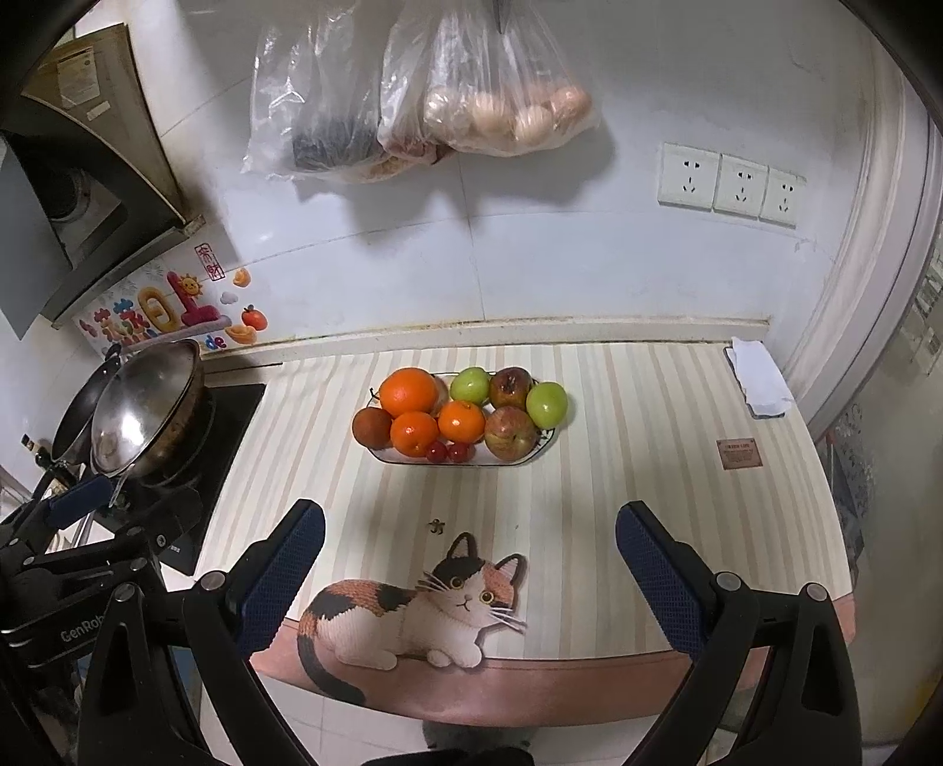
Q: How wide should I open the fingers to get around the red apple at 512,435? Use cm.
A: Close to 6.5cm.
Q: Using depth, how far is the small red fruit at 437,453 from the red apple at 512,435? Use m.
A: About 0.097m apart.
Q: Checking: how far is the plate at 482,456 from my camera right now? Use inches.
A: Estimated at 18.6in.
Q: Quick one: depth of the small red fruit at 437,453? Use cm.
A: Estimated at 44.9cm.
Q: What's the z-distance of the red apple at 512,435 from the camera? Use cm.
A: Its depth is about 42.7cm.
